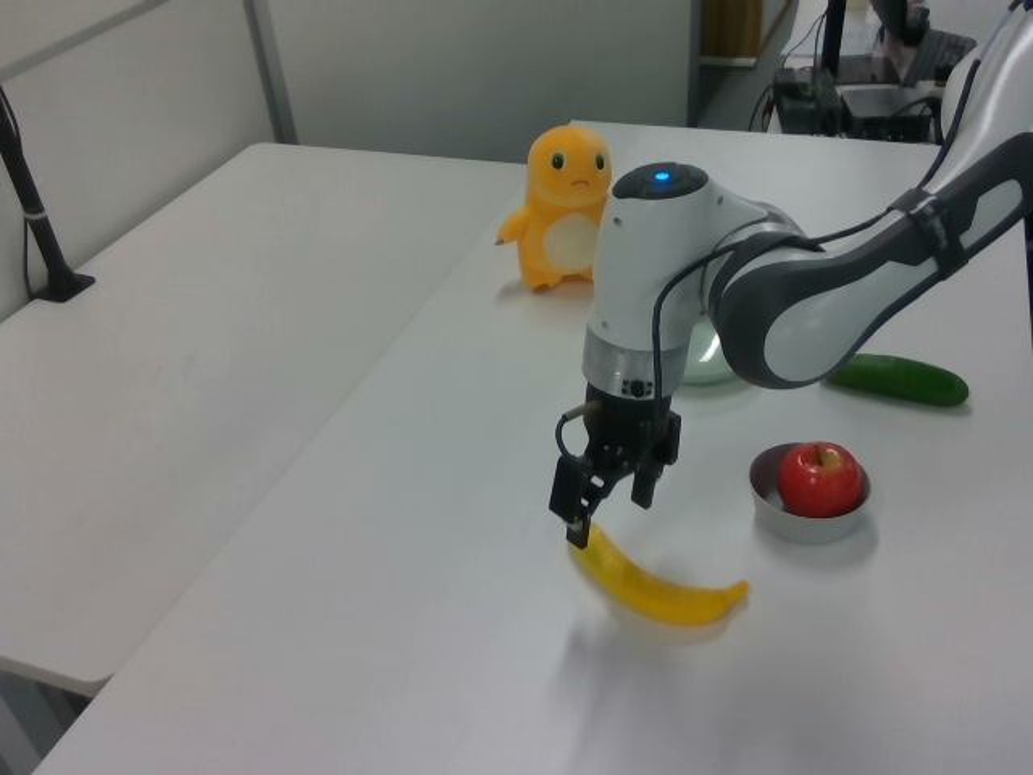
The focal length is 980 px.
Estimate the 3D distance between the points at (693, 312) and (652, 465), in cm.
17.7
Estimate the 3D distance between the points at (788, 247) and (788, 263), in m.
0.03
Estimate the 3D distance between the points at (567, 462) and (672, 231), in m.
0.23
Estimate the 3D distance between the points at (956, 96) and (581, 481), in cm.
41.4
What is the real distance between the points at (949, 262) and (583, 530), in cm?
38.0
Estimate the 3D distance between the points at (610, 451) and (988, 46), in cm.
42.5
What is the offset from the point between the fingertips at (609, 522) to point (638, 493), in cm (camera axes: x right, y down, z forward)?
3.0, -2.5, 2.0
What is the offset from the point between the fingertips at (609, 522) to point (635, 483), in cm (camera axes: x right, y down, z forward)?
2.7, -3.5, 1.9
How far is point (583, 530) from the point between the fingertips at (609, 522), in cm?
5.6
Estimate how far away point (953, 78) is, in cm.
73.1
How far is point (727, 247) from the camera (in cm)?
75.4
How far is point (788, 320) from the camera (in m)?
0.68
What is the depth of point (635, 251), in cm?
73.7
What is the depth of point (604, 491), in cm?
86.7
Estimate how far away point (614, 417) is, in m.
0.83
